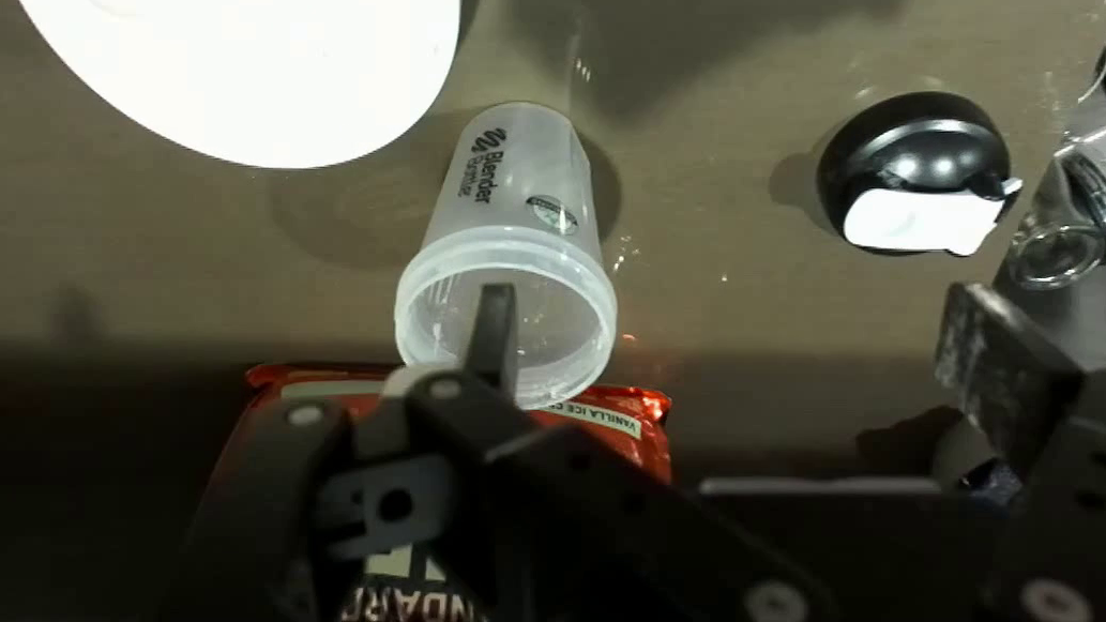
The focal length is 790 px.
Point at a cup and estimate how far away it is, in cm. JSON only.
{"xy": [512, 234], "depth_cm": 30.3}
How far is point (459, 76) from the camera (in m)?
0.390
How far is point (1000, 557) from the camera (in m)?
0.077
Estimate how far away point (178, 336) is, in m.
0.514
